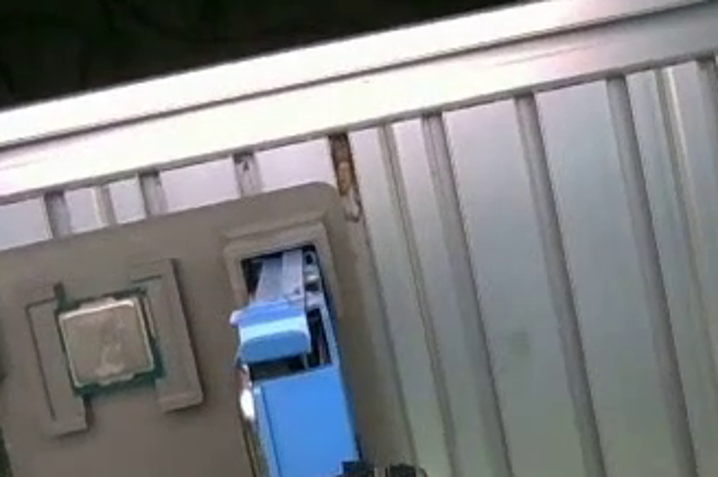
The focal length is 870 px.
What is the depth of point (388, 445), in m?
0.366
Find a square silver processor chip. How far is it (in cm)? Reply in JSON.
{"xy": [106, 338], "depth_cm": 34.0}
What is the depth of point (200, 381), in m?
0.345
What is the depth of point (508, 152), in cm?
36.6
